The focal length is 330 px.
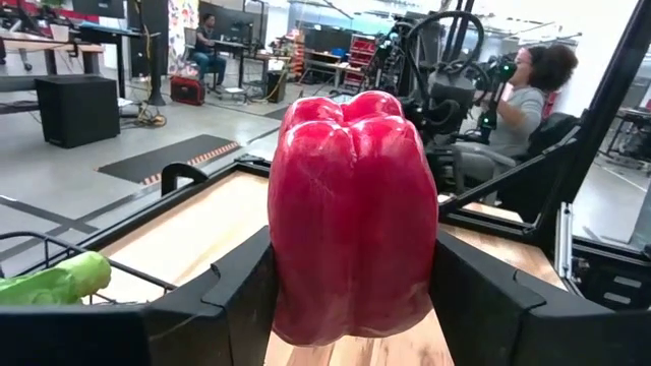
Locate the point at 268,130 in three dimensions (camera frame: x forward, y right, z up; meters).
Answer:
(4.230, -0.763, 0.705)

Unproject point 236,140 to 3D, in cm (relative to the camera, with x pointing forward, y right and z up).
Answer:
(366.8, -101.4, 49.9)

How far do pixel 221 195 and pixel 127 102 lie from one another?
372.1 cm

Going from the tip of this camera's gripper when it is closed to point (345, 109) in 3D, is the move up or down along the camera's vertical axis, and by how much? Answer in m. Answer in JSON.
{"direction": "up", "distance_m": 0.043}

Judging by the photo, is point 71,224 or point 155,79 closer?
point 71,224

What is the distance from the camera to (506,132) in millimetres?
1741

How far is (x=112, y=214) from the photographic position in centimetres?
202.6

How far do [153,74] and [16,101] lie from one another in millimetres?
1462

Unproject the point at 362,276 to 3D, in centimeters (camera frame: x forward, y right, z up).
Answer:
(9.1, 1.0, -2.5)

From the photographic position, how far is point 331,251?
86 millimetres

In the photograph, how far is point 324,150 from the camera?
84 mm

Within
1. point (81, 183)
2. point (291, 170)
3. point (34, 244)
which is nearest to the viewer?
point (291, 170)

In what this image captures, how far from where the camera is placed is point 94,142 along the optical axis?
3007 mm

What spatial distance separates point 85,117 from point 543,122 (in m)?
3.481

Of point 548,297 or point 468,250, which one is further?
point 468,250

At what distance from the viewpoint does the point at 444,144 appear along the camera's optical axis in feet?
1.445

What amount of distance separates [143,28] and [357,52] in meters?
3.026

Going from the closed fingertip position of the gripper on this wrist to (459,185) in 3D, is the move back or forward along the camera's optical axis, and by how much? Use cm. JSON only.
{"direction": "forward", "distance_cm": 30.9}

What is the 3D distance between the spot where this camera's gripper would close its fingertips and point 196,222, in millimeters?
533

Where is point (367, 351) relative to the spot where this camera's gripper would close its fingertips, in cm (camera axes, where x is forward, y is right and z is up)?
(28.0, 3.8, -17.8)

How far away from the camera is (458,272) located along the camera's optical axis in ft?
0.267

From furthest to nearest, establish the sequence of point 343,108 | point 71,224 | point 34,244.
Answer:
point 71,224 > point 34,244 > point 343,108

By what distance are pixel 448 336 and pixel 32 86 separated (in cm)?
381.6

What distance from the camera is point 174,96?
4.811 m

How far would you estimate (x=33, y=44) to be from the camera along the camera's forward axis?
265.0 cm

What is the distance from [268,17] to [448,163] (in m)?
5.620

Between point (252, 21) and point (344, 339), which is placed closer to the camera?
point (344, 339)
